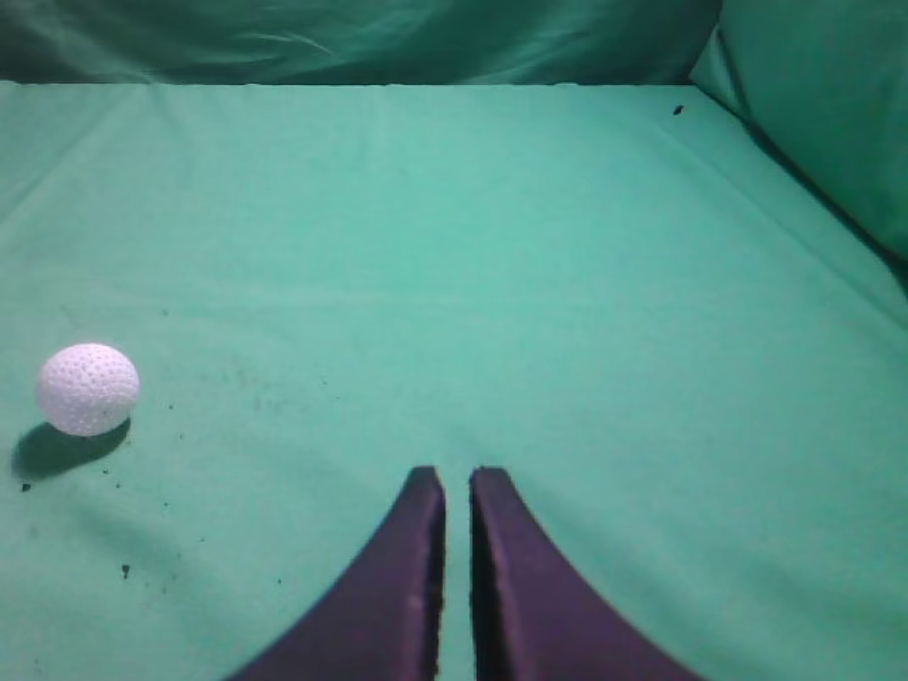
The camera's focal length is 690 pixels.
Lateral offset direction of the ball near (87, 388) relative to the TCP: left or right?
left
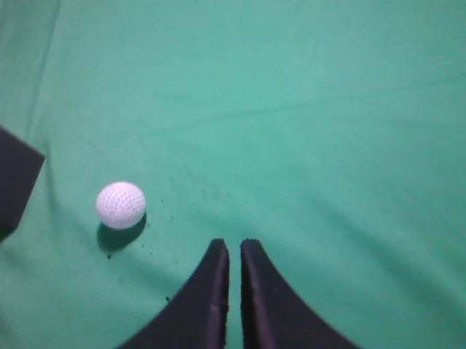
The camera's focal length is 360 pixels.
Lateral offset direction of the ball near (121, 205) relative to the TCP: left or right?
left
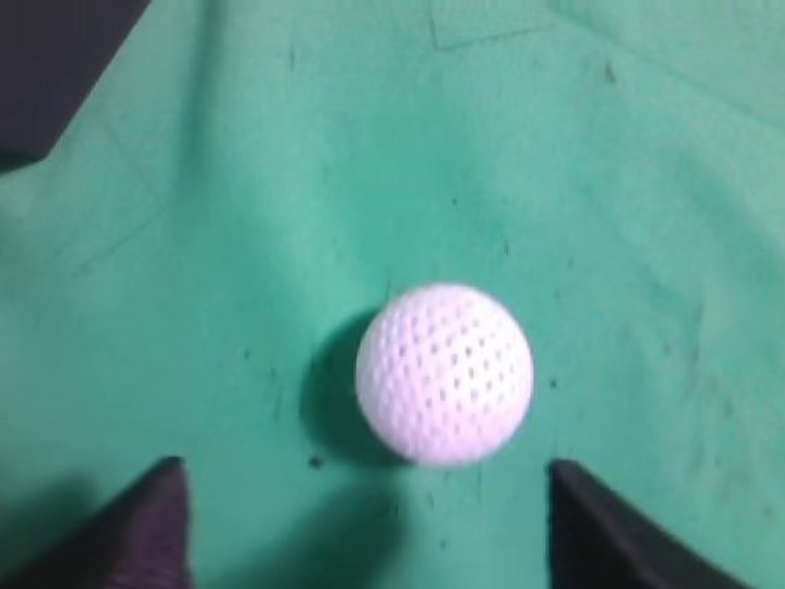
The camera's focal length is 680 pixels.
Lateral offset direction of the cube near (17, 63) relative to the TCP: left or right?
left
